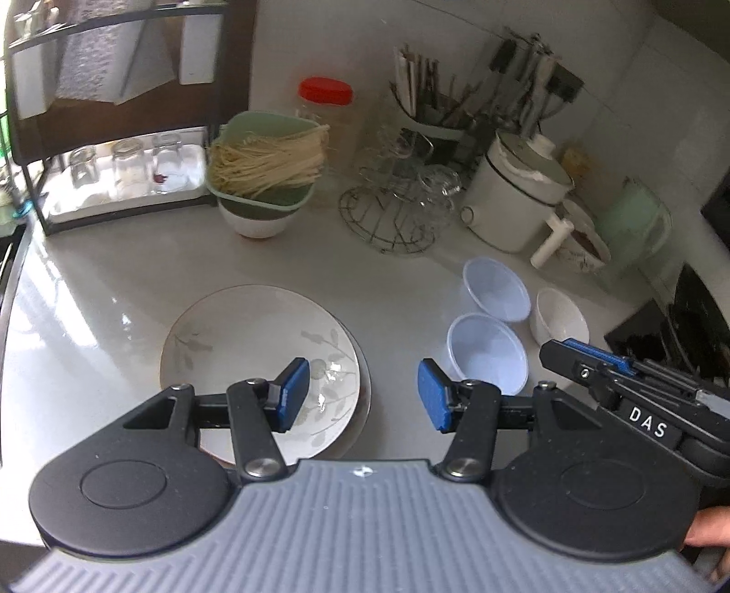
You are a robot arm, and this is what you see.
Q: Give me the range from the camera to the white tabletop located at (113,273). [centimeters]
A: 35.0
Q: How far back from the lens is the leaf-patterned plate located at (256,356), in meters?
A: 0.345
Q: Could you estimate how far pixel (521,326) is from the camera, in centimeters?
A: 50.8
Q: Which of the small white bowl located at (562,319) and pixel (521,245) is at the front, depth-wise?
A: small white bowl located at (562,319)
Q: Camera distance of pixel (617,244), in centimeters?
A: 65.7
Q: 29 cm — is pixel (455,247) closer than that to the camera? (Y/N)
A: N.
